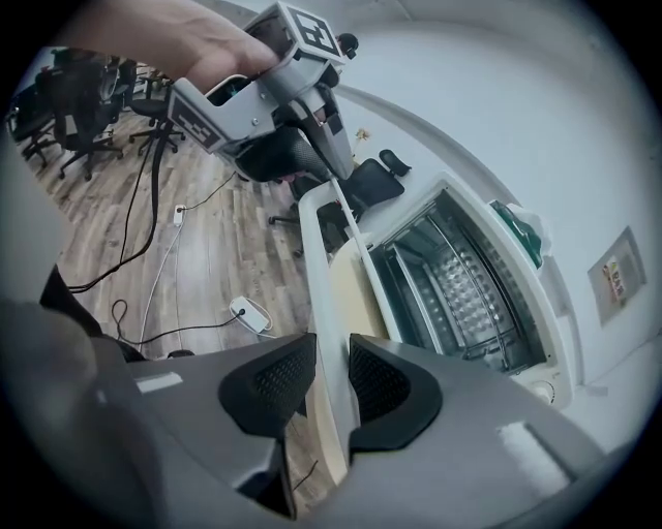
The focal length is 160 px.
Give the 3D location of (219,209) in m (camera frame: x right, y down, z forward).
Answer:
(-0.877, -0.391, 1.039)

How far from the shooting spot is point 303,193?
102.3 centimetres

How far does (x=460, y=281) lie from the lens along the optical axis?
1.201 feet

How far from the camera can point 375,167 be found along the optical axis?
1.345 meters

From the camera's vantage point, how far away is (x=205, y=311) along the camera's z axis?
26.44 inches

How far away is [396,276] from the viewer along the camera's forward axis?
344 mm

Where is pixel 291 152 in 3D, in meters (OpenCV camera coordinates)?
(-0.043, -0.112, 0.143)

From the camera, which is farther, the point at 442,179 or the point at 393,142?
the point at 393,142

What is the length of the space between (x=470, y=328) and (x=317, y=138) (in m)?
0.524

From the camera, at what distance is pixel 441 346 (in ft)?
0.754

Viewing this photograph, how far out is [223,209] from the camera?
1.064 metres

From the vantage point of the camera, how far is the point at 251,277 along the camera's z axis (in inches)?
36.65

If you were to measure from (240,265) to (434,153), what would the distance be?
176.4 centimetres

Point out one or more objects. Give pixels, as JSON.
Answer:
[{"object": "wire rack", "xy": [467, 278]}]

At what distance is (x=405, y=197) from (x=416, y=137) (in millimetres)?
615

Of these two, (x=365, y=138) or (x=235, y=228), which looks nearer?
(x=235, y=228)

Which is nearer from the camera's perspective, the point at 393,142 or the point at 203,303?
the point at 203,303

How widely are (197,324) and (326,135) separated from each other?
953 mm
